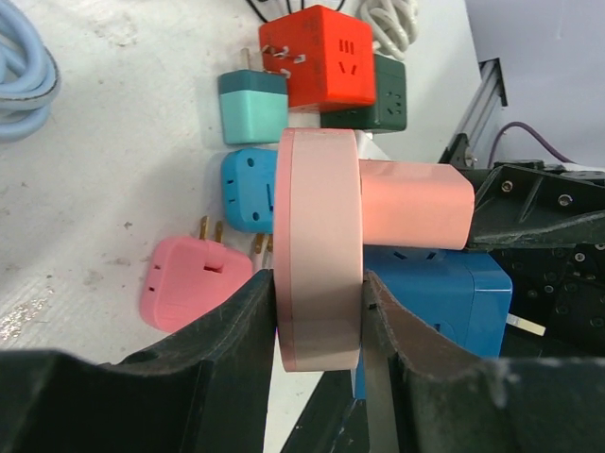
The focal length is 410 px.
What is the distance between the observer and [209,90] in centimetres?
26.8

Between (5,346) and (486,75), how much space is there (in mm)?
721

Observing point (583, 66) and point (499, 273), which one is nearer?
point (499, 273)

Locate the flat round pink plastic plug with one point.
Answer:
(317,208)

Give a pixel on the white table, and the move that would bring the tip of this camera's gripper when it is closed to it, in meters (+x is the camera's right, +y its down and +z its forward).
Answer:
(76, 189), offset (-0.119, -0.037, 0.064)

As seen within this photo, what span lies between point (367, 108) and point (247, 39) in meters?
0.100

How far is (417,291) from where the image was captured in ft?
0.513

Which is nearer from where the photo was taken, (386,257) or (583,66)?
(386,257)

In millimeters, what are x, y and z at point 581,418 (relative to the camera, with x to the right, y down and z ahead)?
(21, 14, 29)

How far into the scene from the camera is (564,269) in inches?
8.70

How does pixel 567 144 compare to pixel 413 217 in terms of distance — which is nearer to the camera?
pixel 413 217

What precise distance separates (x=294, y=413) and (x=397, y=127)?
0.838 ft

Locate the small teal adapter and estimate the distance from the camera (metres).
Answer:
(254, 106), 0.264 metres

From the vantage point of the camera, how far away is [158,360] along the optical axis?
7.1 centimetres

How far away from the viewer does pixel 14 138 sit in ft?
0.602

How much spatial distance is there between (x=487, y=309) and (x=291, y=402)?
0.766ft

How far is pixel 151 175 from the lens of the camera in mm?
243

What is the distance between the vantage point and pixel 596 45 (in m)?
0.593

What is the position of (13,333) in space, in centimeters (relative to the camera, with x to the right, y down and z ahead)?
(-13.3, 5.0, 19.7)

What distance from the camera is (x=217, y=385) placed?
0.250 ft

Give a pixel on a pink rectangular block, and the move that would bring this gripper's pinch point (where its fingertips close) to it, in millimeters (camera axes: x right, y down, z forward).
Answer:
(411, 203), offset (34, -27, -2)
